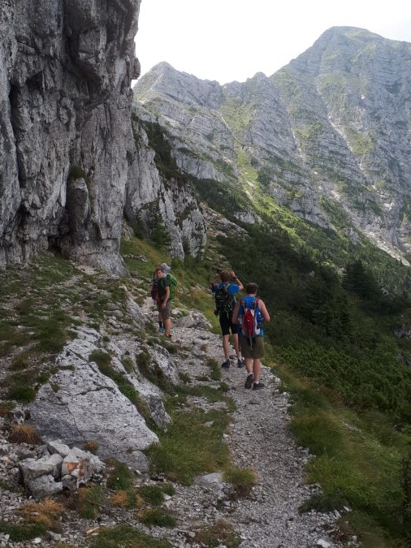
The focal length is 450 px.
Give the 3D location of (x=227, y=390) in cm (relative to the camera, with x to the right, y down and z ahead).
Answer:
(79, 401, 1613)

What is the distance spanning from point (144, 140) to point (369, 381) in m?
41.2

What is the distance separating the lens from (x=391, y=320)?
230 ft

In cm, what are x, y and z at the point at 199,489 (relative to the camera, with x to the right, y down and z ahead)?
(-12, 449, 986)

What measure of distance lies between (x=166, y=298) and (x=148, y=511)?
12.2 metres

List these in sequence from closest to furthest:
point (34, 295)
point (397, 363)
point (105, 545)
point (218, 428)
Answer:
point (105, 545), point (218, 428), point (34, 295), point (397, 363)

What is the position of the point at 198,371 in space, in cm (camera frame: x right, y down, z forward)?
(-26, 371, 1780)

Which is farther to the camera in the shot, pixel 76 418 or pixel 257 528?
pixel 76 418

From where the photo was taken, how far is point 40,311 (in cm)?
1747

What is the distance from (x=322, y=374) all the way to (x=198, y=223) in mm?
45086

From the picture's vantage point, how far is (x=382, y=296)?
7638cm

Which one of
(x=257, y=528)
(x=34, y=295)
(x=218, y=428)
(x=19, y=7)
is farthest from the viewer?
(x=19, y=7)

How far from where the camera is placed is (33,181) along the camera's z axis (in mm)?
26648

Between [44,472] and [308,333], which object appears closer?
[44,472]

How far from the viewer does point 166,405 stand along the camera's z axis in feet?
45.6

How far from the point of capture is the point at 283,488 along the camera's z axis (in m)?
10.3

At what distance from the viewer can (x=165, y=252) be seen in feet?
158

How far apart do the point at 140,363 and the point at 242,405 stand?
3.58m

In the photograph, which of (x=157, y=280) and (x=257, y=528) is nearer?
(x=257, y=528)

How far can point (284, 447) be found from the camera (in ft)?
39.5

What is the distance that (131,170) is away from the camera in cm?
4840

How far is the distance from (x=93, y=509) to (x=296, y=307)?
43817 millimetres

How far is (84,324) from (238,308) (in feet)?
18.5
